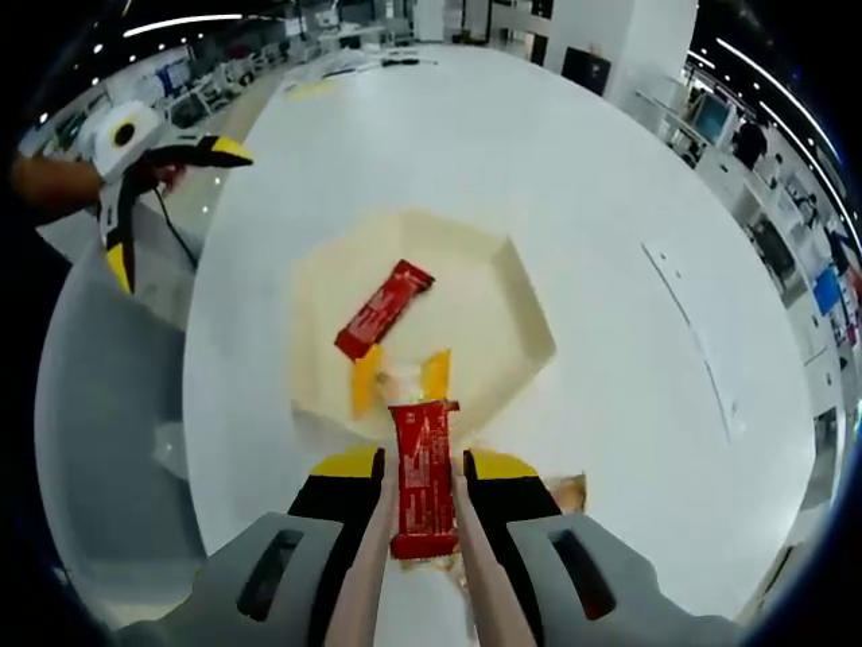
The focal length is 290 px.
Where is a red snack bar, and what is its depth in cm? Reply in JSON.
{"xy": [367, 329], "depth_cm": 21.8}
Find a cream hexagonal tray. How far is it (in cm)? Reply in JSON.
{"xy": [480, 310], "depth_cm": 24.2}
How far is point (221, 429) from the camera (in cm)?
19.5
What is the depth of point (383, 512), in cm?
6.5
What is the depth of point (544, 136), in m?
0.423
